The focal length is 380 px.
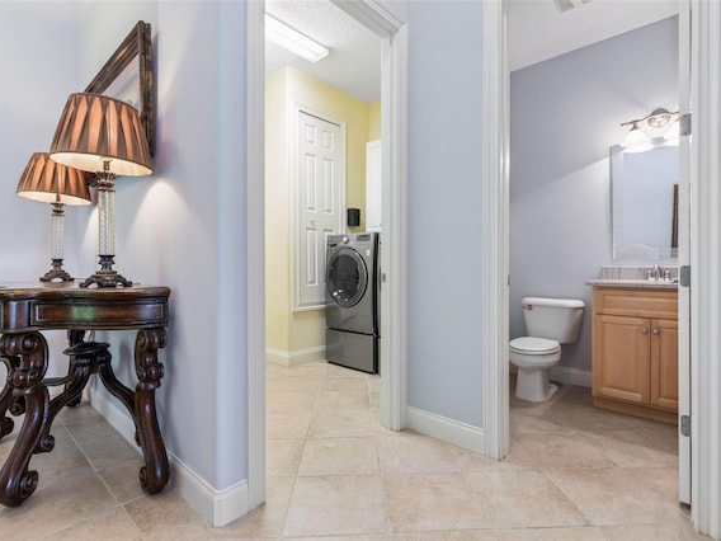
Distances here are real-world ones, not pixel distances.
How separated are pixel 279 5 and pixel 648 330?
3.08 m

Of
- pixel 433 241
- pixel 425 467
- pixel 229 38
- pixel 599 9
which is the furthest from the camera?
pixel 599 9

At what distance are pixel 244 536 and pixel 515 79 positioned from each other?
3.63 metres

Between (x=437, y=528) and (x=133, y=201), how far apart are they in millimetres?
1872

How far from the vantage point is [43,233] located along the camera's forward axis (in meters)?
2.58

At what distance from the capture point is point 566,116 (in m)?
2.97

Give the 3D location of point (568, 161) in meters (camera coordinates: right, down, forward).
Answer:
(1.60, -0.84, 2.95)

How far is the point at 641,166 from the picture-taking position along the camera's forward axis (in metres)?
2.68

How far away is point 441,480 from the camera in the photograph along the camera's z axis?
1573 millimetres

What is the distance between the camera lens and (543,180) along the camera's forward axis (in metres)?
3.07

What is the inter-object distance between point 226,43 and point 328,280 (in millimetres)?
2451

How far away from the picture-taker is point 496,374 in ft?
5.73

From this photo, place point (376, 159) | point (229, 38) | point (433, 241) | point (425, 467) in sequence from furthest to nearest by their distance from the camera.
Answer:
1. point (376, 159)
2. point (433, 241)
3. point (425, 467)
4. point (229, 38)

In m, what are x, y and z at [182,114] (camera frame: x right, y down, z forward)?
(-0.68, -0.59, 1.44)

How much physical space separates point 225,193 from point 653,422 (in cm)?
260

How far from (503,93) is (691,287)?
108 centimetres

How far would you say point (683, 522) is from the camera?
1.32 m

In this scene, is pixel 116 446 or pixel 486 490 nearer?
pixel 486 490

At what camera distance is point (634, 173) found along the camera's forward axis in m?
2.70

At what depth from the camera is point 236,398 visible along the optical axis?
1331 millimetres

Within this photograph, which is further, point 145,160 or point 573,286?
point 573,286

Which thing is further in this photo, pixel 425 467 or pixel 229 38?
pixel 425 467

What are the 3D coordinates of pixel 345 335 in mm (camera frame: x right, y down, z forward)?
(-132, 590, 3437)
